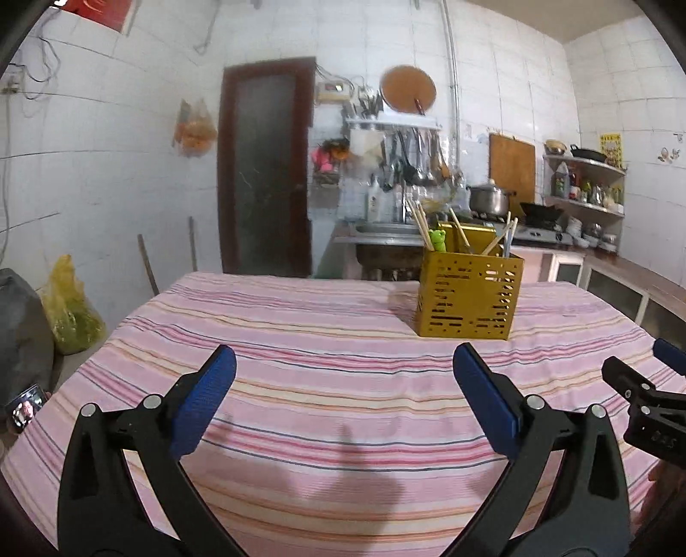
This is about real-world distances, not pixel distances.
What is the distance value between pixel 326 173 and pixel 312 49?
0.941m

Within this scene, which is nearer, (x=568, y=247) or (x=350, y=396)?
(x=350, y=396)

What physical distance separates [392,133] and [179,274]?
165.7 cm

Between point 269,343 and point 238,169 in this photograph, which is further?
point 238,169

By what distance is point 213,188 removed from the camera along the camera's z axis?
5.301 feet

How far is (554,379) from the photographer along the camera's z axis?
24.3cm

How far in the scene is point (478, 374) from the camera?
0.081m

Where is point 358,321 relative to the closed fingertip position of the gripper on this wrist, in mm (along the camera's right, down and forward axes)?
(24, 42, 279)

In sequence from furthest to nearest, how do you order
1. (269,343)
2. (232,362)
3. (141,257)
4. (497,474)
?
(141,257) → (269,343) → (497,474) → (232,362)

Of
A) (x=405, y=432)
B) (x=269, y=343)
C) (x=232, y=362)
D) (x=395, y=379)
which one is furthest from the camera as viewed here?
(x=269, y=343)

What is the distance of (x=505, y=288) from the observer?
1.093 ft

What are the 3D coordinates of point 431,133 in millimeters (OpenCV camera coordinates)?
(560, -872, 1434)

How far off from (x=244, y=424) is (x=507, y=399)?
0.750 ft

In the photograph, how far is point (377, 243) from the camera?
1.107m

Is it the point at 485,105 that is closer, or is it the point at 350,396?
the point at 350,396

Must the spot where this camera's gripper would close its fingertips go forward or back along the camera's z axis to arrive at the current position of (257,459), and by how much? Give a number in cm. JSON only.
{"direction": "forward", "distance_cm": 4.3}

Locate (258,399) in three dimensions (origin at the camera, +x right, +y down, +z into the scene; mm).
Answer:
(-87, 132, 243)

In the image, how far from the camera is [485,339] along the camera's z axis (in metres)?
0.355

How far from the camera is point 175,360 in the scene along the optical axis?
10.84 inches

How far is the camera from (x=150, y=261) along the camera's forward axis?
1.239 meters

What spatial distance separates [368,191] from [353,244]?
1.706 ft

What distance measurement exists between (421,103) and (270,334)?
5.519 feet

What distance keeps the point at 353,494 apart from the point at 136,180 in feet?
5.159

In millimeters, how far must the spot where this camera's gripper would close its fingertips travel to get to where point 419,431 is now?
156

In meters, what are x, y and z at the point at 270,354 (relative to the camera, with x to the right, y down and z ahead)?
(-0.093, 0.105, 0.321)

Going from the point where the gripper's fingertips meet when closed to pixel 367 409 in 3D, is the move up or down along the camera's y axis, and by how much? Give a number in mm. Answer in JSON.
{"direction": "down", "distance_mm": 102}

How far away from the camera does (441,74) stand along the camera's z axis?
4.367 feet
